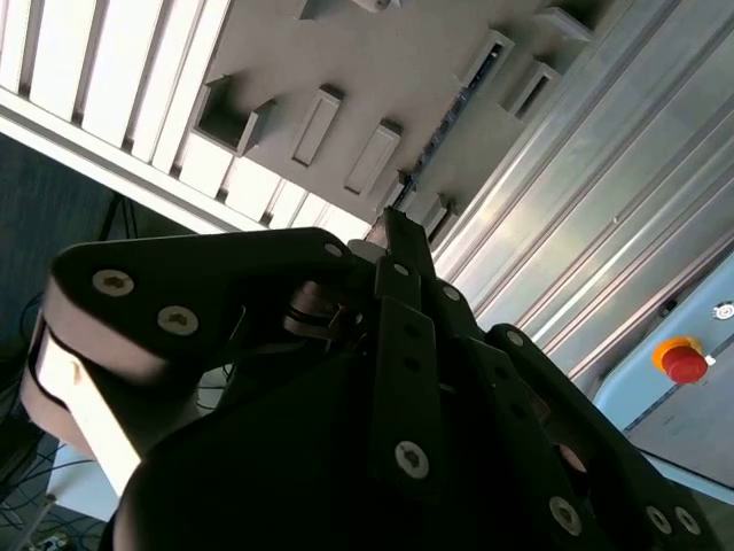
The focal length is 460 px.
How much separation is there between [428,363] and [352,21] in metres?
0.266

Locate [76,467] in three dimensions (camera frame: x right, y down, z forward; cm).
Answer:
(-111.4, 75.4, 172.9)

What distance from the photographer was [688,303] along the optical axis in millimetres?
346

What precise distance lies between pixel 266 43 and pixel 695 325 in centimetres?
37.9

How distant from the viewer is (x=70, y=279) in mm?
74

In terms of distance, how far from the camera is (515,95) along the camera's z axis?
0.952ft

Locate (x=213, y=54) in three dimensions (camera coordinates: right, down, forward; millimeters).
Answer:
(-104, -149, 310)

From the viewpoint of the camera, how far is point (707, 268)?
362mm

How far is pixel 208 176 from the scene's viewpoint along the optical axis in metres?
0.357

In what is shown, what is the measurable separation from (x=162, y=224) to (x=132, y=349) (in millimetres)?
1341

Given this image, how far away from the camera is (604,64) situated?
0.295m

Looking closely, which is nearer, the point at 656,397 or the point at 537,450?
the point at 537,450

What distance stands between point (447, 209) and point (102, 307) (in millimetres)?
286

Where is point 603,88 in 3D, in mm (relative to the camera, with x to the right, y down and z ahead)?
(160, -123, 302)

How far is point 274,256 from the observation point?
10.4 centimetres

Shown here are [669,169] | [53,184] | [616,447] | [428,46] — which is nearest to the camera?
[616,447]

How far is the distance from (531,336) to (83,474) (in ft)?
6.451

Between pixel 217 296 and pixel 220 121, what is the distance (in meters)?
0.266

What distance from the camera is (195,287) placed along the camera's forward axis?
0.279 feet

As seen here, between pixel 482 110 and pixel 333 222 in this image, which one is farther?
pixel 333 222

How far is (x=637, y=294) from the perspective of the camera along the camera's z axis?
380 millimetres

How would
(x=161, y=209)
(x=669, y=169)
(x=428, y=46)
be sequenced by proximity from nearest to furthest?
(x=428, y=46), (x=669, y=169), (x=161, y=209)

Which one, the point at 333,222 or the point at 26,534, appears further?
the point at 26,534
